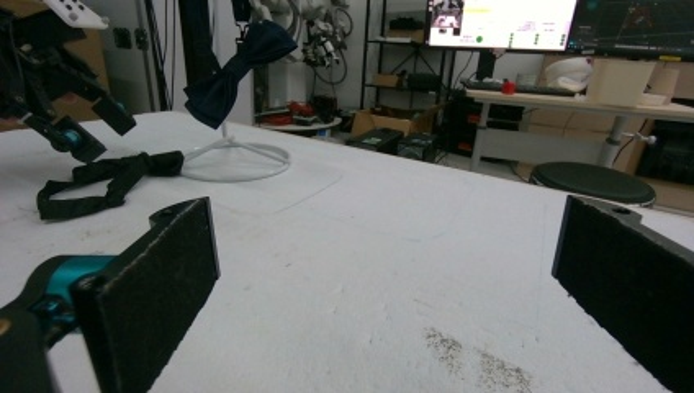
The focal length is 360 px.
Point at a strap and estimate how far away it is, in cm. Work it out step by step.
Pixel: (126, 169)
Edge pixels: (38, 203), (181, 163)
Span in the image = √((181 − 38)² + (203 − 163)²) = 148 px
Real span ≈ 12.7 cm
Depth = focal length × real span ÷ span in the image = 360 × 12.7 ÷ 148 = 30.9 cm
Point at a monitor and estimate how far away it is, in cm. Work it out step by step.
Pixel: (511, 25)
Edge pixels: (426, 26), (570, 26)
Span in the image = 570 − 426 = 144 px
Real span ≈ 58.8 cm
Depth = focal length × real span ÷ span in the image = 360 × 58.8 ÷ 144 = 147.0 cm
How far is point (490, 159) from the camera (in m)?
2.815
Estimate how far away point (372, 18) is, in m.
3.043
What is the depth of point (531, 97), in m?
1.297
